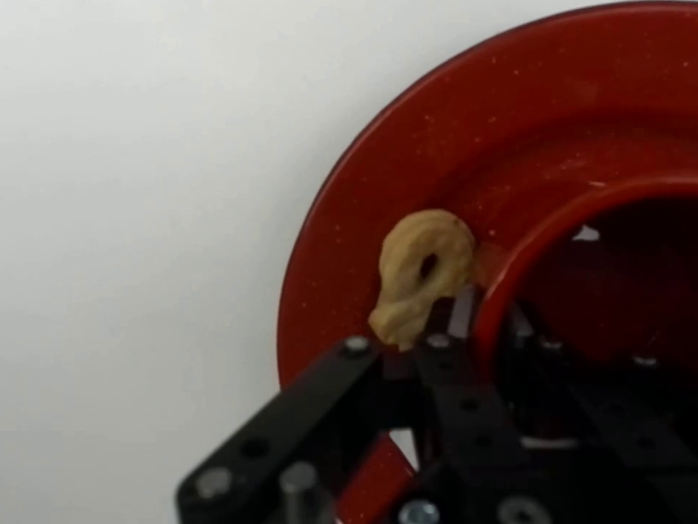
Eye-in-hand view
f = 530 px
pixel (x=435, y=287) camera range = 0.201 m
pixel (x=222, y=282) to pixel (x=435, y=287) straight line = 0.098 m
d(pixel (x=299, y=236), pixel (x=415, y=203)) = 0.049 m
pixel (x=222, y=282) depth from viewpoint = 0.243 m
